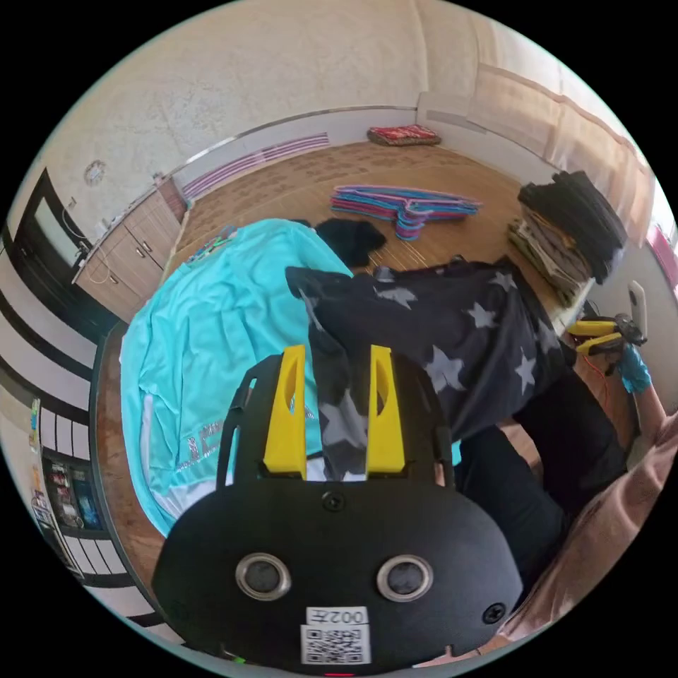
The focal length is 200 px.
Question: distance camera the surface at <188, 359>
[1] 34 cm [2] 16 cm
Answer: 1

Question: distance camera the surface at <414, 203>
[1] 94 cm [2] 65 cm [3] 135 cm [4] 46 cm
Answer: 4

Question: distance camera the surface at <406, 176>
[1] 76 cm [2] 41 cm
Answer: 1

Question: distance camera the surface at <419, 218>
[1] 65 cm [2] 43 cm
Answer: 2

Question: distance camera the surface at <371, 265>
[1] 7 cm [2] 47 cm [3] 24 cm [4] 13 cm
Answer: 2

